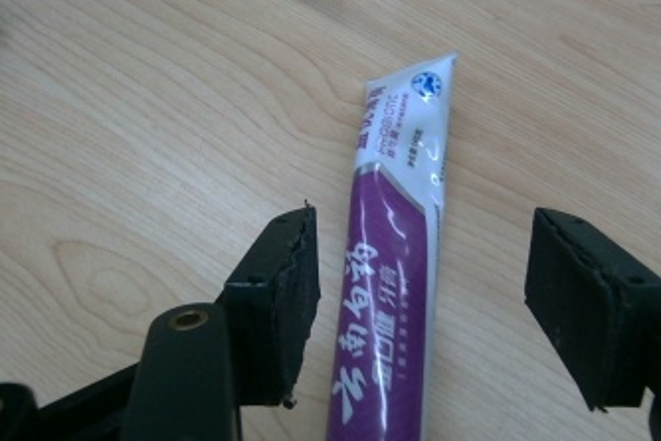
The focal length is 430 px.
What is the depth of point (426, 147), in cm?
17.3
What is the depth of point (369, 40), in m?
0.22
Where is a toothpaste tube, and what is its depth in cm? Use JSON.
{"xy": [386, 315], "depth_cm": 13.5}
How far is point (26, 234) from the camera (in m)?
0.16
